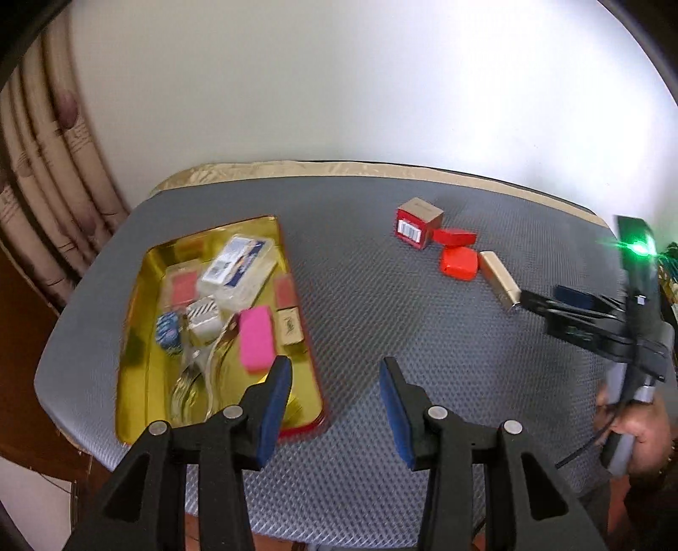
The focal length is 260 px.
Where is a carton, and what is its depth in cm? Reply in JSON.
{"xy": [420, 223], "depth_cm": 28.3}
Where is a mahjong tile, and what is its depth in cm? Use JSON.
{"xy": [290, 326], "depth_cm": 22.3}
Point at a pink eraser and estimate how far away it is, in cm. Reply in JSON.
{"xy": [257, 339], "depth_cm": 22.1}
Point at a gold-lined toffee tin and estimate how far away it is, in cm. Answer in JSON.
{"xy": [140, 339], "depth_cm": 20.9}
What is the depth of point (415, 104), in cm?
39.1
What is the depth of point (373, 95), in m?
0.390
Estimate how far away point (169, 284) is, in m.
0.265
